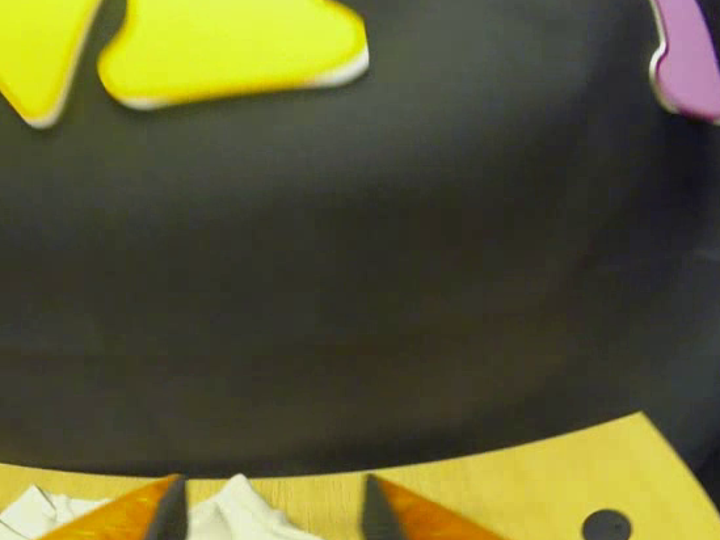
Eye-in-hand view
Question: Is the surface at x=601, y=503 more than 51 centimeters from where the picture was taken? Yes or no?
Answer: No

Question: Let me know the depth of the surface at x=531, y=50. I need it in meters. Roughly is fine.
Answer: Around 0.23 meters

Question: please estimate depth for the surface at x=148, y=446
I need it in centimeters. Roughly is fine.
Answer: Around 31 centimeters

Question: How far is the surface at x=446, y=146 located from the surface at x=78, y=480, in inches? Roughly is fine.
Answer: Around 18 inches

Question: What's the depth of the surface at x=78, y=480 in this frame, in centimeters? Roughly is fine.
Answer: Around 30 centimeters

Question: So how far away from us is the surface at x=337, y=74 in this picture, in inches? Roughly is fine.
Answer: Around 9 inches

